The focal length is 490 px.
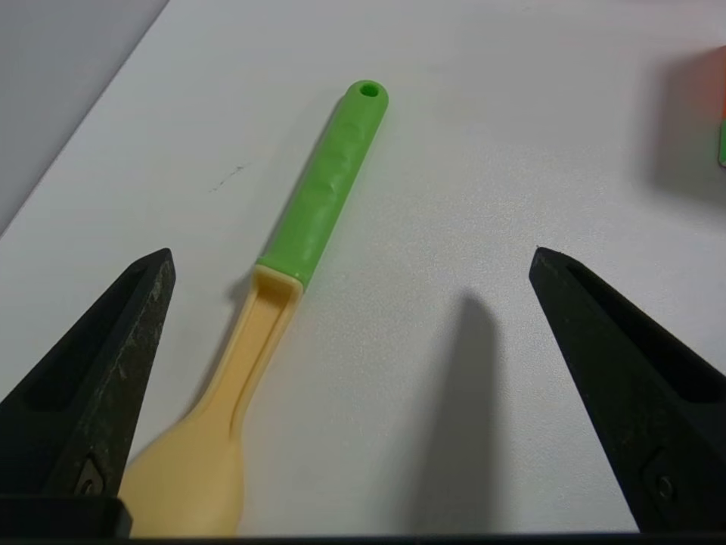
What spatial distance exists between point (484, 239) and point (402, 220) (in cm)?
2.6

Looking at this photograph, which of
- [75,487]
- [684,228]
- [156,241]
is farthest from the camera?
[684,228]

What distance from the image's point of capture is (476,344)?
0.469 feet

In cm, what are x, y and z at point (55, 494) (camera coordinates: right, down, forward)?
(-4.0, 2.9, 5.9)

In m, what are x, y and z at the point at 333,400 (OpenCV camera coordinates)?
(-0.008, 0.035, 0.133)

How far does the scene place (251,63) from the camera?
165 mm

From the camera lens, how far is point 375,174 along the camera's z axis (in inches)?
6.18

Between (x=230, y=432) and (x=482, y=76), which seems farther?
(x=482, y=76)

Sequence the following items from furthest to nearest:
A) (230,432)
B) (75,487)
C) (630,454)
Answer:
(230,432)
(630,454)
(75,487)

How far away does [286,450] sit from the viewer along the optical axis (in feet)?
0.417

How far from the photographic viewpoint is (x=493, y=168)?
0.534 ft

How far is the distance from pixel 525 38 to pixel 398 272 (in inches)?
4.07

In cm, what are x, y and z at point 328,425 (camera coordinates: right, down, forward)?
(-1.0, 4.1, 13.1)

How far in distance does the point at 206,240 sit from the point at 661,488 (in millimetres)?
120

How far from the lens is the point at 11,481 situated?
57 millimetres

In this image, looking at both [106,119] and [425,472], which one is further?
[106,119]

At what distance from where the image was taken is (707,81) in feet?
0.605

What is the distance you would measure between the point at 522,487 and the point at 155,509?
0.304 feet

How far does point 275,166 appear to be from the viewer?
0.504 feet

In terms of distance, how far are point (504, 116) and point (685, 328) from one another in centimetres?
8.5

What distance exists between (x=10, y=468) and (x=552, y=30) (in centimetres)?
20.5

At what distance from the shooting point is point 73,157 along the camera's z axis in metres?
0.146

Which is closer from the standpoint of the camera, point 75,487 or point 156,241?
point 75,487
